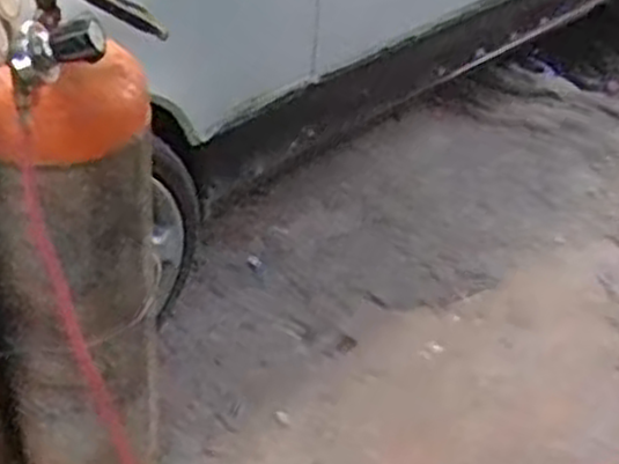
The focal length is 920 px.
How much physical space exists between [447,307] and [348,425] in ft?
1.505

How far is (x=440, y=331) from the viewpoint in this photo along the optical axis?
7.326 feet

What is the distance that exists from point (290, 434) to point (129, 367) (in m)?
0.544

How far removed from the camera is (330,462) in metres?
1.936

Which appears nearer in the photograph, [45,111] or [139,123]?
[45,111]

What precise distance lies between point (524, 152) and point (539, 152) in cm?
5.3

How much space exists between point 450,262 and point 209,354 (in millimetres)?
719

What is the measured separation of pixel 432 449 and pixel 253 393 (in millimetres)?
403

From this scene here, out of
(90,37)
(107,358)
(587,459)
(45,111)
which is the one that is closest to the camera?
(90,37)

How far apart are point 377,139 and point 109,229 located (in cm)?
136.7

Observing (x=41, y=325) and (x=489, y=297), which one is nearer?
(x=41, y=325)

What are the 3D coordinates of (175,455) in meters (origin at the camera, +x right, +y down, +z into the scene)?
(-0.264, 0.438, 1.807)

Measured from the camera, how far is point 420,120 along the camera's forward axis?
279.6cm

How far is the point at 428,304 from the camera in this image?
2277 millimetres

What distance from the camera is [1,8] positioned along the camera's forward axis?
104.3 centimetres

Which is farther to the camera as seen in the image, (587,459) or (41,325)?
(587,459)

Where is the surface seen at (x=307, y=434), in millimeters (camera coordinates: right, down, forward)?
(-6, 426, 1952)

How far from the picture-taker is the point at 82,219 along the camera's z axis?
4.138ft

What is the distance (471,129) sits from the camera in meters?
2.897

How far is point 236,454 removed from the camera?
1.876 m

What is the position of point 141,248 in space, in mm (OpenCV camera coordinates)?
(-252, 24, 1373)

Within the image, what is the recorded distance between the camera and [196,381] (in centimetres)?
193.9

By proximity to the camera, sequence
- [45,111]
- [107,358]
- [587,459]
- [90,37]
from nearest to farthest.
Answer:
1. [90,37]
2. [45,111]
3. [107,358]
4. [587,459]
